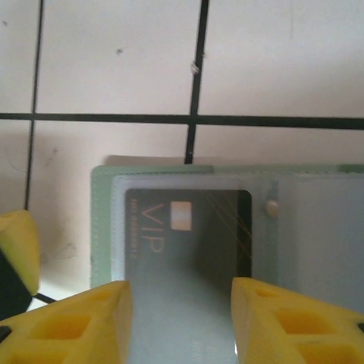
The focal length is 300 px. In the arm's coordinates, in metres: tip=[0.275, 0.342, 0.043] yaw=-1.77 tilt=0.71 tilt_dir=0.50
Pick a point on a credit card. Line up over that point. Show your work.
Credit card: at (190, 236)
Where the gripper would land: (208, 279)
Error right in the image ≈ -0.006 m
Error up in the image ≈ 0.016 m
Image right, in the arm's axes = (cos(yaw), sin(yaw)) = (cos(-1.77), sin(-1.77)) = (-0.198, -0.980)
Image up, in the arm's axes = (-sin(yaw), cos(yaw)) = (0.980, -0.198)
Move = error right · image right + error up · image up = -0.006 · (-0.198, -0.980) + 0.016 · (0.980, -0.198) = (0.017, 0.003) m
Target = tip + move = (0.275, 0.342) + (0.017, 0.003) = (0.292, 0.345) m
Distance to move = √(0.017² + 0.003²) = 0.017 m
Lined up to begin with (within 0.02 m)? 0.017 < 0.02, so yes
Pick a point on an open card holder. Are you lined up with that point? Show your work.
Open card holder: at (102, 228)
Where the gripper would land: (208, 279)
Error right in the image ≈ -0.055 m
Error up in the image ≈ 0.018 m
Image right, in the arm's axes = (cos(yaw), sin(yaw)) = (cos(-1.77), sin(-1.77)) = (-0.198, -0.980)
Image up, in the arm's axes = (-sin(yaw), cos(yaw)) = (0.980, -0.198)
Move = error right · image right + error up · image up = -0.055 · (-0.198, -0.980) + 0.018 · (0.980, -0.198) = (0.029, 0.050) m
Target = tip + move = (0.275, 0.342) + (0.029, 0.050) = (0.304, 0.392) m
Distance to move = √(0.029² + 0.050²) = 0.058 m
Lined up (within 0.02 m)? 0.058 ≥ 0.02, so no
